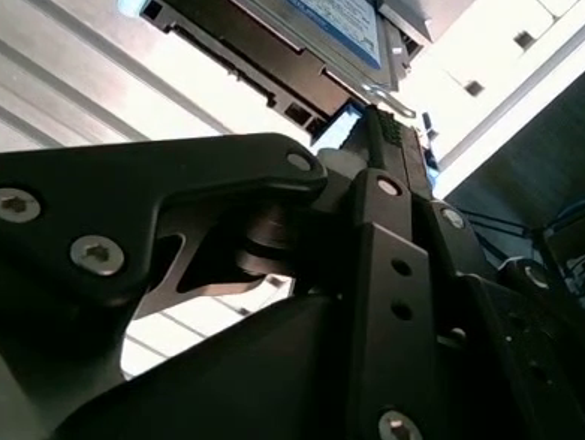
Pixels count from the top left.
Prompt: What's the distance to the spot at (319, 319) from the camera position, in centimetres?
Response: Roughly 8.6 cm.

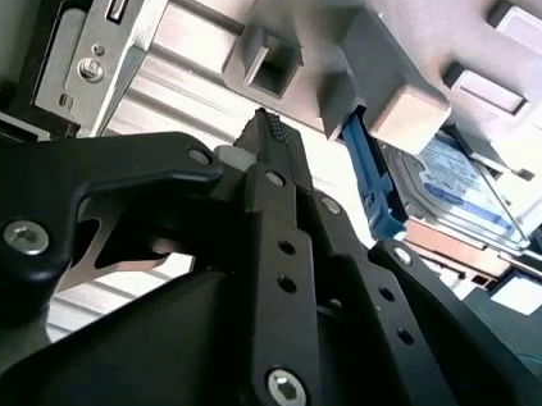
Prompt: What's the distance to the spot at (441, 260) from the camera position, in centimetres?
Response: Roughly 26.1 cm.

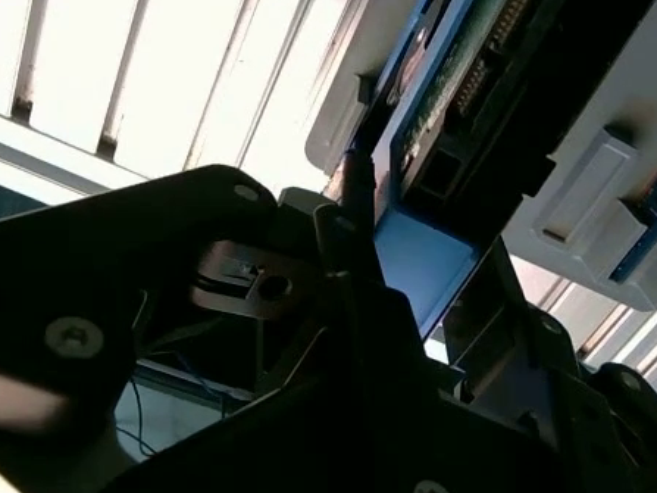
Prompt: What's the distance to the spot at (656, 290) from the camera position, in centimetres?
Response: Roughly 27.4 cm.

